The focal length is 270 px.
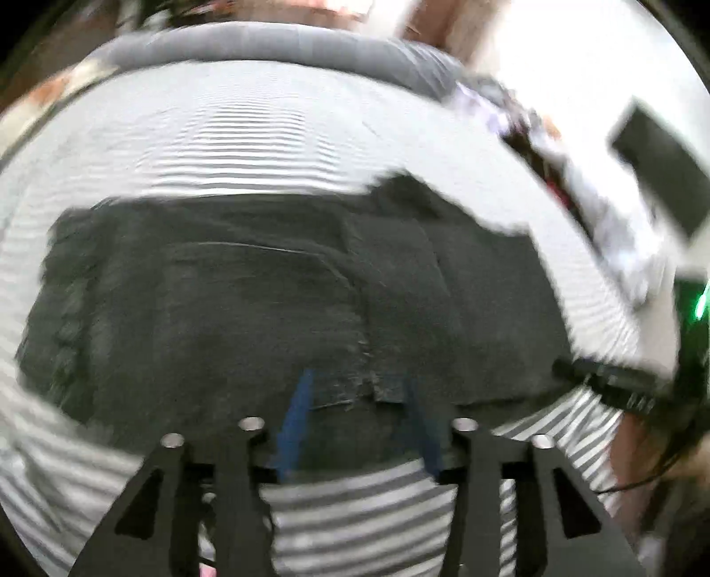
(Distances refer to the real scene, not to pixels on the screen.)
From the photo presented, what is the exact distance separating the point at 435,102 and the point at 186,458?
1.104 m

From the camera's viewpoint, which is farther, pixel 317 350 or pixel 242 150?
pixel 242 150

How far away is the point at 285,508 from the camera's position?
4.30 inches

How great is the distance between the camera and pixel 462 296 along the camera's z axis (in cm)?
21.6

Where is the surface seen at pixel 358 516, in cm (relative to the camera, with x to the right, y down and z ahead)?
(0.1, 12.3, 11.8)

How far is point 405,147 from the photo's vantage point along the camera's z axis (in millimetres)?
375

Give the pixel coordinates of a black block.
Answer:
(660,177)

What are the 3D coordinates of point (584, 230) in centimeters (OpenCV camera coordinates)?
(135.1, -40.5, 115.8)

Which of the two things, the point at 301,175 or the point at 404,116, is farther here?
the point at 404,116

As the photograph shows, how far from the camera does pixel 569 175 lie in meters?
1.127

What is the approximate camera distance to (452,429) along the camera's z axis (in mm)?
79

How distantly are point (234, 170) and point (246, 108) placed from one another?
0.638 feet

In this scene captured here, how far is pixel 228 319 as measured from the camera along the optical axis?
142 mm

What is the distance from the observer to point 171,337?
4.83 inches

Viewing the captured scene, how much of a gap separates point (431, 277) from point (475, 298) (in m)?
0.045

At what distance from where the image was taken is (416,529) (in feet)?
0.398

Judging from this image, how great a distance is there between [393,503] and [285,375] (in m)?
0.102
